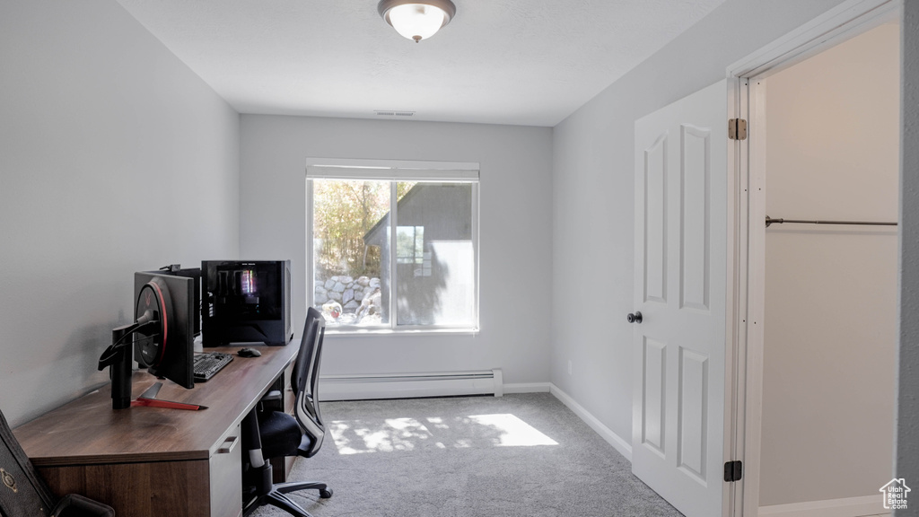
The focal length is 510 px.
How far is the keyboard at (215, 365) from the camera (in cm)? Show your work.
Edge pixels: (194, 358), (234, 358)
Real span ~ 18.8 cm
Span in pixels = 234 - 194 = 40 px
Depth = focal length * real span / span in pixels = 510 * 18.8 / 40 = 239.7 cm
